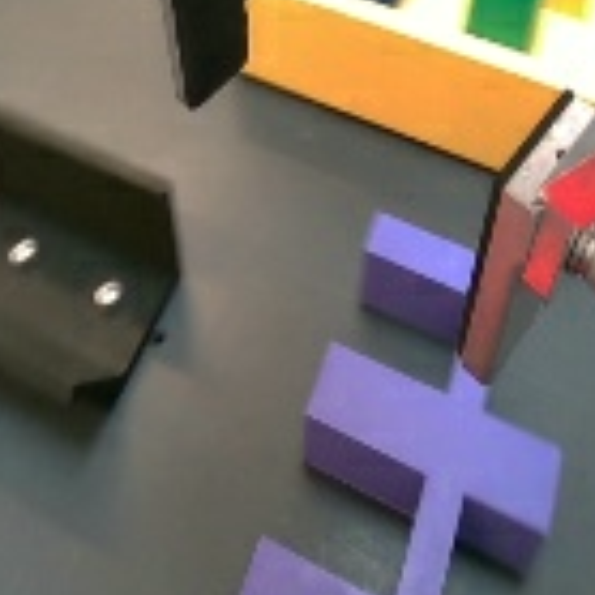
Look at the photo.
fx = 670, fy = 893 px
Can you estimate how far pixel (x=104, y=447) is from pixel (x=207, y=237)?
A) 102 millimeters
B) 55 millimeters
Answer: A
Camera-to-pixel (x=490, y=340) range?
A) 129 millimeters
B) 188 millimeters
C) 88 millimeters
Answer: A
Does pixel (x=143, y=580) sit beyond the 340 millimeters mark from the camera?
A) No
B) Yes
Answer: A
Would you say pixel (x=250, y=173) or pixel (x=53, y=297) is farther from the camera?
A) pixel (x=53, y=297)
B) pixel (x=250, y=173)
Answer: B
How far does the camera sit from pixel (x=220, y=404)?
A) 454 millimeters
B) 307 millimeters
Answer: B
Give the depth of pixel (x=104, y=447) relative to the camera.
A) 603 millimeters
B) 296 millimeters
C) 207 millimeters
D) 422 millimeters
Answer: B
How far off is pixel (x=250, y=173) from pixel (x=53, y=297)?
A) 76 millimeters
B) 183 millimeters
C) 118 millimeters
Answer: C
